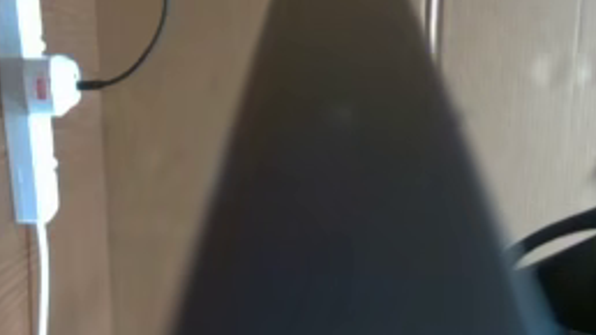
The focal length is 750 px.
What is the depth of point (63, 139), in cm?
83.4
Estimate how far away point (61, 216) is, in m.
0.823
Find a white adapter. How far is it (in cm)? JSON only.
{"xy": [38, 77], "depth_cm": 63.5}
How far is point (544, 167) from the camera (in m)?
1.038
